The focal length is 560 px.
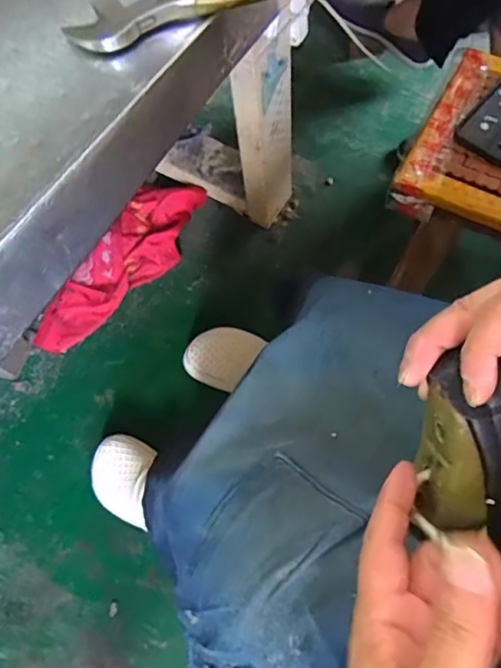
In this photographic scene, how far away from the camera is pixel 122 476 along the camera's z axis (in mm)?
929

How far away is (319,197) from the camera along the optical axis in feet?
3.916

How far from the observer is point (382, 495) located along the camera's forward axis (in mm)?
281

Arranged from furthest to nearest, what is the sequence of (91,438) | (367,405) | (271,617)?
(91,438) > (367,405) > (271,617)

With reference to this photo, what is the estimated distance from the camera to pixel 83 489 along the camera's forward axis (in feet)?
3.224

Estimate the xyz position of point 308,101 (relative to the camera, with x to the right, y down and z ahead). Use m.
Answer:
(0.136, -0.545, 1.263)

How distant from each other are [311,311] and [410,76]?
3.263 ft

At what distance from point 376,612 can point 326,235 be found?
922 millimetres

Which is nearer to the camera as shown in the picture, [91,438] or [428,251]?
[428,251]

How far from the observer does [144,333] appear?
107.8cm

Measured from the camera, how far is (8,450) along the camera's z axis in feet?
3.342

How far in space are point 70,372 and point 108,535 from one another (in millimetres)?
302

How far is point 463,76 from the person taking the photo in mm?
677

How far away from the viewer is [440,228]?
730mm

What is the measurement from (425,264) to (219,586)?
51.7cm

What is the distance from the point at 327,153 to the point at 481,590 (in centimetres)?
111.0

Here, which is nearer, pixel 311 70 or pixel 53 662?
pixel 53 662

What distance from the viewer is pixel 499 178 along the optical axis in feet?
1.995

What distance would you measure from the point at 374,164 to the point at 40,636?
1067 mm

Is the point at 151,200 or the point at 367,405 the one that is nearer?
the point at 367,405

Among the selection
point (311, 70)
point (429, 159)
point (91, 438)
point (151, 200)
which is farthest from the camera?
point (311, 70)

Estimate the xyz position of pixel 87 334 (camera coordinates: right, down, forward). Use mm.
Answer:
(-307, -2, 1088)

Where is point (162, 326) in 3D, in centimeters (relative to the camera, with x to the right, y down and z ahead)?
(-16.6, -1.6, 108.0)
